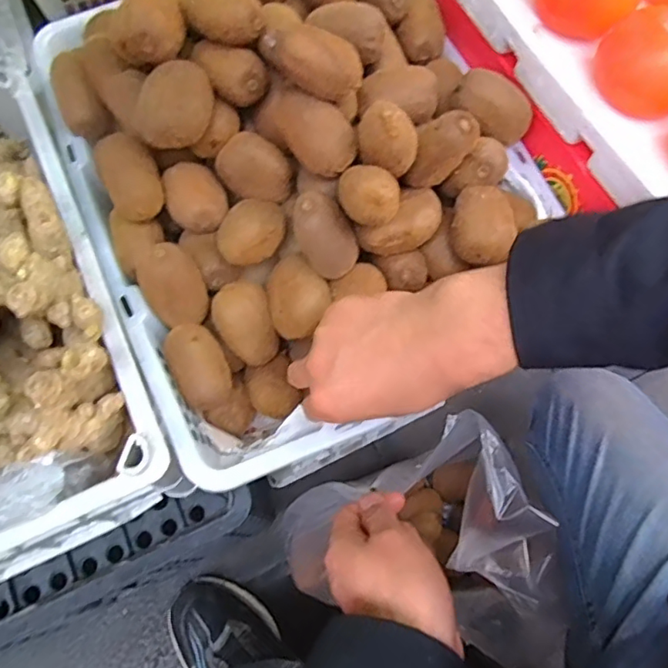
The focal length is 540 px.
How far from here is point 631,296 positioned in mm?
253

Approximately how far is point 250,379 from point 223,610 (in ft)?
1.153

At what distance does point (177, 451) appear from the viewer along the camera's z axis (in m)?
0.369

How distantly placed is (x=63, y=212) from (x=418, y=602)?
36.7 centimetres

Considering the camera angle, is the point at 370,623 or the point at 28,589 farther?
the point at 28,589

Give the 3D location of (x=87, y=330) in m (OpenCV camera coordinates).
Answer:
(-0.161, -0.003, 0.354)

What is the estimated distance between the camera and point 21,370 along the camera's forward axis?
1.355ft

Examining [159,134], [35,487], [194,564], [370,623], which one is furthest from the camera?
[194,564]

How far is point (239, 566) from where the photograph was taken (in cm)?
69.6

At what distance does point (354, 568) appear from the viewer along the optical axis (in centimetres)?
32.5

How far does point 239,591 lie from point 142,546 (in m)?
0.237

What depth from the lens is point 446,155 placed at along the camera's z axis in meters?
0.392

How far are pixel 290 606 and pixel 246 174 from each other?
0.535 m

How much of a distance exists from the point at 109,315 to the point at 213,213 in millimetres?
109

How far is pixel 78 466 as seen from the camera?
374 mm

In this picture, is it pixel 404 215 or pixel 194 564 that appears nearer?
pixel 404 215

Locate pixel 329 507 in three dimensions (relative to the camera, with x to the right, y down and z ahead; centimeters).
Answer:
(-0.6, 20.5, 64.2)

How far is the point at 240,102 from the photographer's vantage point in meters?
0.412

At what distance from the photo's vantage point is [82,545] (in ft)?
1.540

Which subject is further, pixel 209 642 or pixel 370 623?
pixel 209 642

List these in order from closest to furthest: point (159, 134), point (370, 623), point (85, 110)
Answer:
point (370, 623) → point (159, 134) → point (85, 110)

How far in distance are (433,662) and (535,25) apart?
0.439 metres

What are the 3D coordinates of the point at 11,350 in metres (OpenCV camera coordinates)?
(-0.254, 0.013, 0.429)
